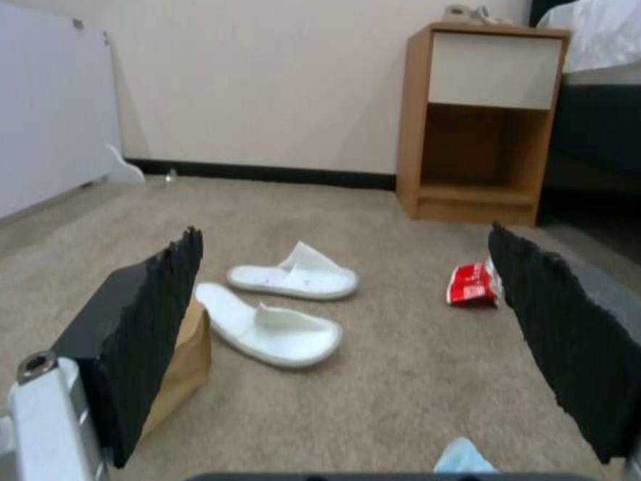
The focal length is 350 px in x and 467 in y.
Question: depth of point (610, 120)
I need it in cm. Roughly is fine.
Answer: 87 cm

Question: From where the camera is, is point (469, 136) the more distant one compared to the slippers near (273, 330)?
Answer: yes

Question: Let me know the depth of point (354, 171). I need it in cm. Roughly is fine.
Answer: 141 cm

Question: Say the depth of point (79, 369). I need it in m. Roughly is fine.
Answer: 0.07 m

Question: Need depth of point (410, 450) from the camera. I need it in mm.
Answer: 410 mm

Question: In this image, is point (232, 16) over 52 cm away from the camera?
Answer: yes

